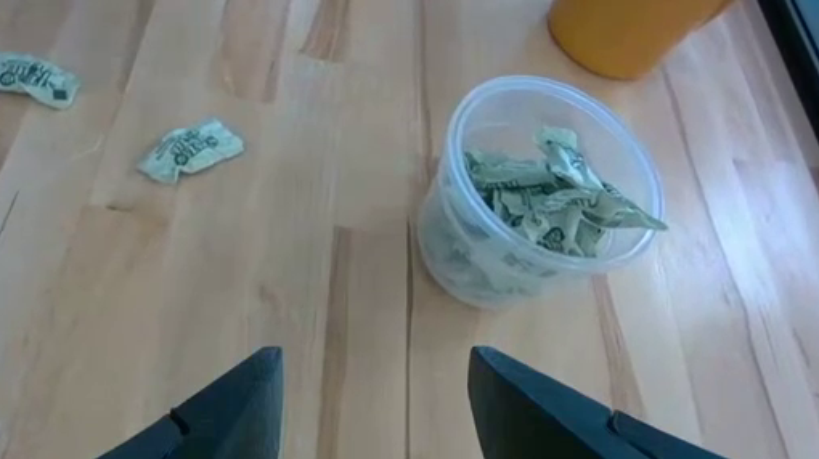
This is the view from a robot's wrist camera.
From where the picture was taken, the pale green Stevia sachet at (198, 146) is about 29.4 cm away.
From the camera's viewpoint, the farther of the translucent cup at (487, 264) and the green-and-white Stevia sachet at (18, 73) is the green-and-white Stevia sachet.
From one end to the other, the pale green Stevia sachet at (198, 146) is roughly 5.6 cm.
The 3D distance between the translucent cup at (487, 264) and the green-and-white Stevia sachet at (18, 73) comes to 27.3 cm.
